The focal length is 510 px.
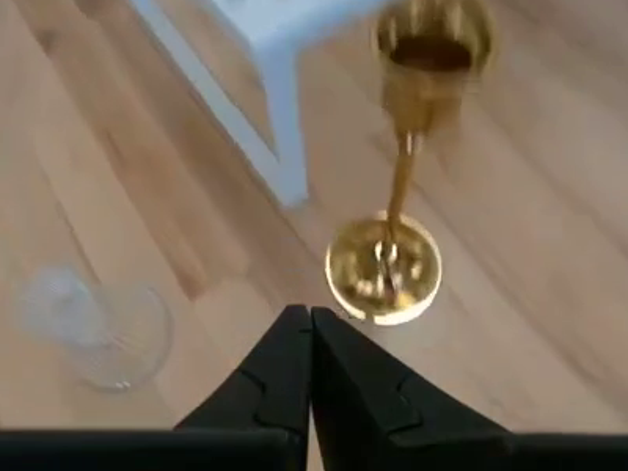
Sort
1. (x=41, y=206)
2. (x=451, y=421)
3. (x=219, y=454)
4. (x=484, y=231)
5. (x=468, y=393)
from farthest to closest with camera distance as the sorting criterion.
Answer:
(x=41, y=206) > (x=484, y=231) > (x=468, y=393) > (x=451, y=421) > (x=219, y=454)

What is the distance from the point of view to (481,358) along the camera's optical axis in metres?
0.29

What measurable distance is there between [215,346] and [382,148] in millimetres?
167

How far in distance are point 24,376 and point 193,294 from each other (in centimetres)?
11.7

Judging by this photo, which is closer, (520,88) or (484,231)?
(484,231)

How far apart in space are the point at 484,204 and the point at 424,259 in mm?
55

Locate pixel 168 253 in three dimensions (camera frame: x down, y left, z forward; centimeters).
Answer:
(1.2, 9.5, 32.5)

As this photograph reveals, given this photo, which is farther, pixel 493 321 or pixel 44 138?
pixel 44 138

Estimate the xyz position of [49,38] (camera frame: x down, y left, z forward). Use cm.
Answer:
(-16.3, 21.9, 40.3)

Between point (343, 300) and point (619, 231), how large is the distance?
166 millimetres

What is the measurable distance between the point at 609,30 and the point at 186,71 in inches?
11.72

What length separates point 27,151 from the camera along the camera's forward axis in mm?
362

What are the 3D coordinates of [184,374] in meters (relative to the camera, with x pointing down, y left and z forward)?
(0.082, 0.077, 0.295)

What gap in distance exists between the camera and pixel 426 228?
32.2 cm

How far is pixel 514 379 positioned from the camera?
28.5cm

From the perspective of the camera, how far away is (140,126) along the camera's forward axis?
36.4 cm

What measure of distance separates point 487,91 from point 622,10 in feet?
0.37

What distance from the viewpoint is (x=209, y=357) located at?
0.30 meters

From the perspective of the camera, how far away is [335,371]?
7.9 centimetres

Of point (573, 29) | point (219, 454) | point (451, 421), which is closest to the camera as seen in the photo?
point (219, 454)

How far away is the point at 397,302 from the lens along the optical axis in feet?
0.98

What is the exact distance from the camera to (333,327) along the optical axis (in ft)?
0.31

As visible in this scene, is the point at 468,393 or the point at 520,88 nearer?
the point at 468,393
